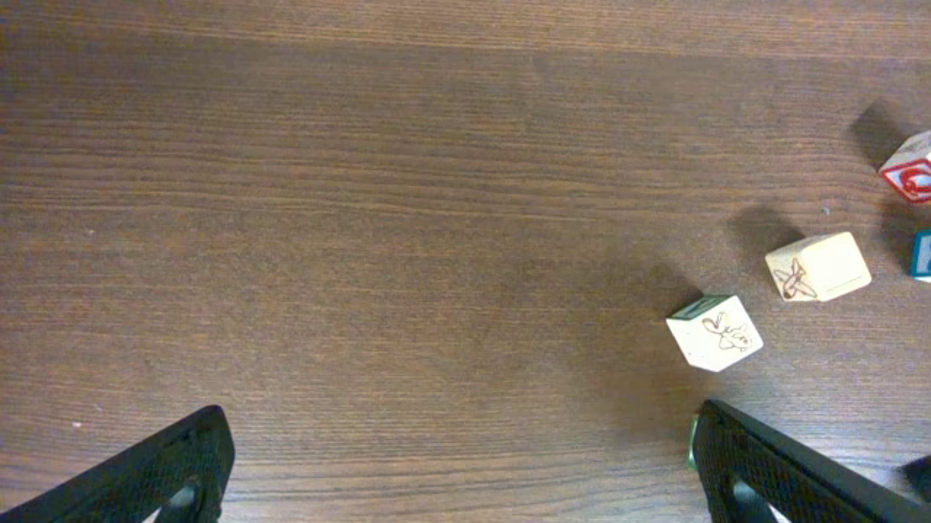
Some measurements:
To bring the tool in line with the red-edged block, nudge it right.
The along-axis distance from the fingertips to the red-edged block works out to 20.1 cm.
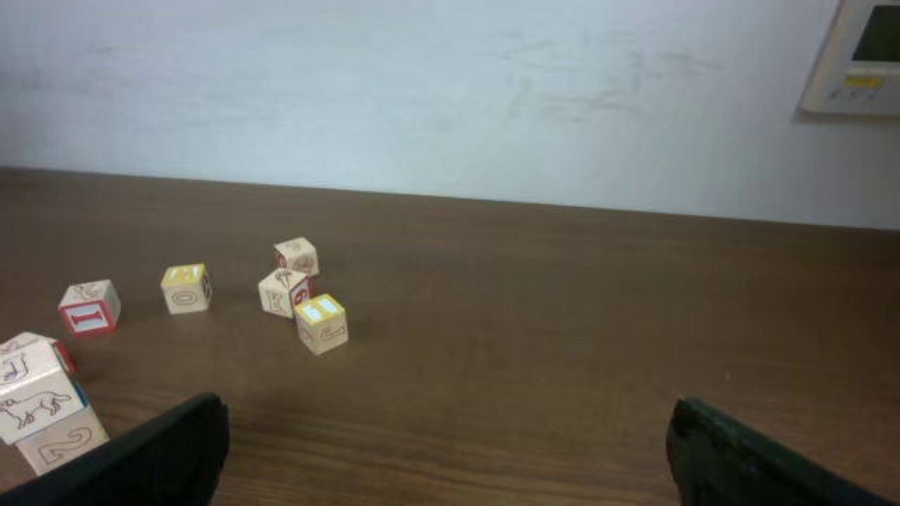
To bring the tool in line with the red-edged block at (89, 307), nudge it left.
The along-axis distance from the fingertips to the red-edged block at (89, 307) works out to 24.0 cm.
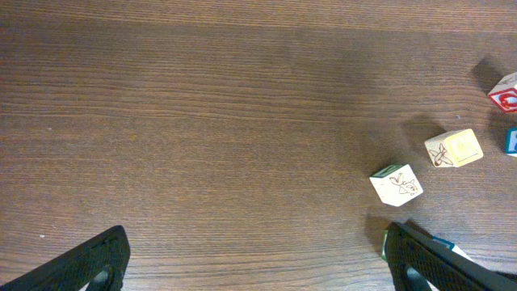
To bring the tool in line with the red-edged block, nudge it right.
The along-axis distance from the fingertips to the red-edged block works out to 20.1 cm.
